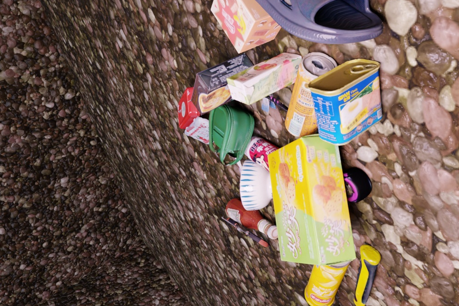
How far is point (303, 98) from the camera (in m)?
0.659
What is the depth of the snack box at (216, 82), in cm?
86.4
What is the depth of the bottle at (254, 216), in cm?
113.9
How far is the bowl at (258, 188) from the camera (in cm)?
95.9
